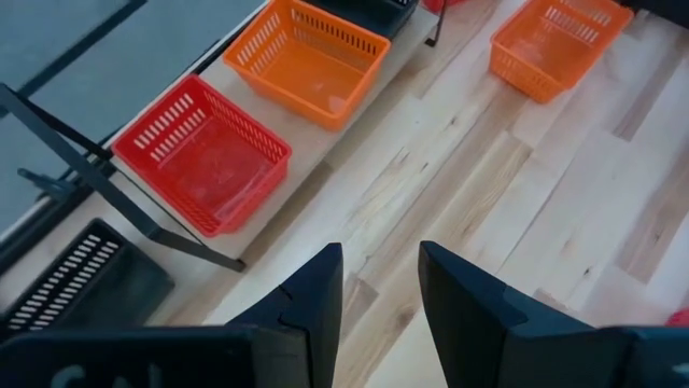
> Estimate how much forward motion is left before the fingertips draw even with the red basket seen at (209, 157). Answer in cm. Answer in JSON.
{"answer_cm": 29.5}
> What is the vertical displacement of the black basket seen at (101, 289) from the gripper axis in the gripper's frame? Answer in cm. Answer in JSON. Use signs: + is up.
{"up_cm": -18.1}
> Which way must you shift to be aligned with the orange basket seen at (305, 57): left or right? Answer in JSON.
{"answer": "left"}
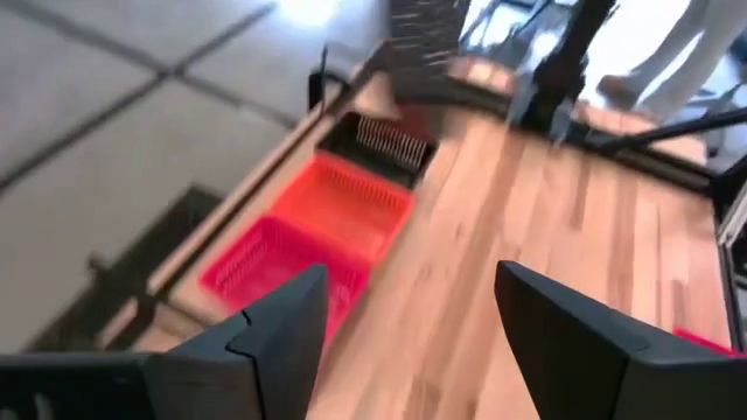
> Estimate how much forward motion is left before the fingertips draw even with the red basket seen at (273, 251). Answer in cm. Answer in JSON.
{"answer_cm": 34.4}
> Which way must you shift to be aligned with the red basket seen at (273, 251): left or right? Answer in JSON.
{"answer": "left"}
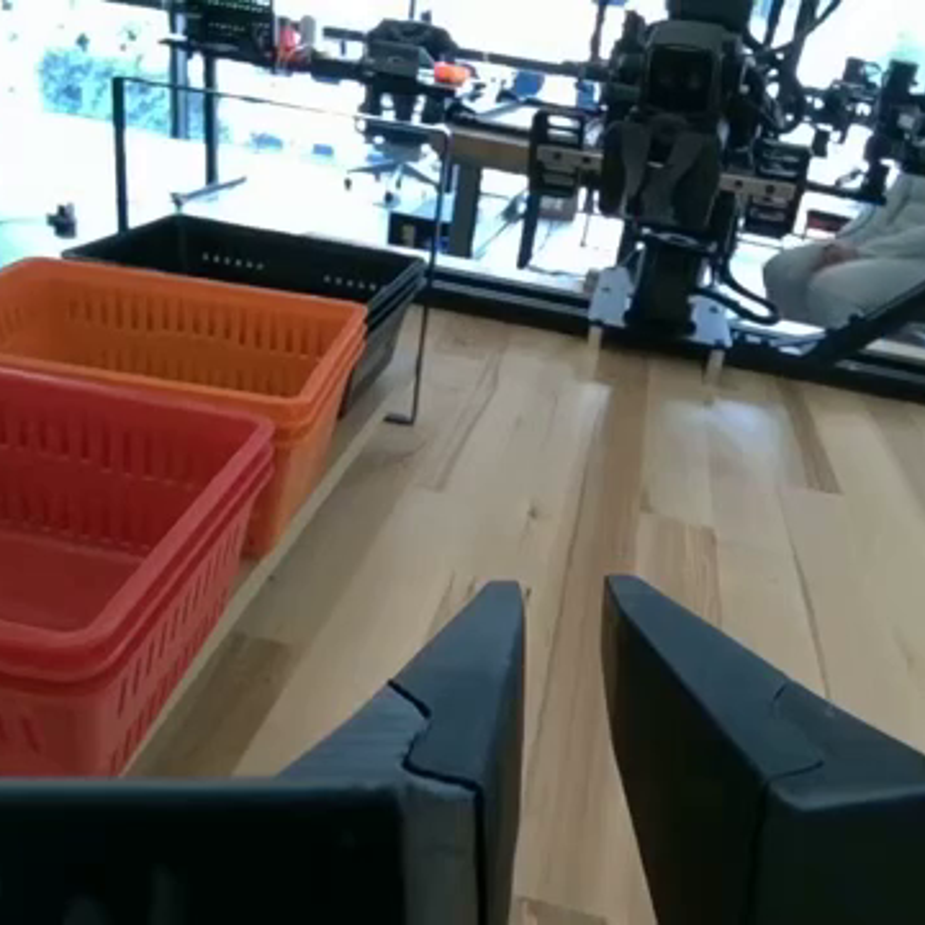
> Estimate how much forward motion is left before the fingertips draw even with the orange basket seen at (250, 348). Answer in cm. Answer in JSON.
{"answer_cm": 26.9}
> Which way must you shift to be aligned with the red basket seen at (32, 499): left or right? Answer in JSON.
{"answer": "left"}
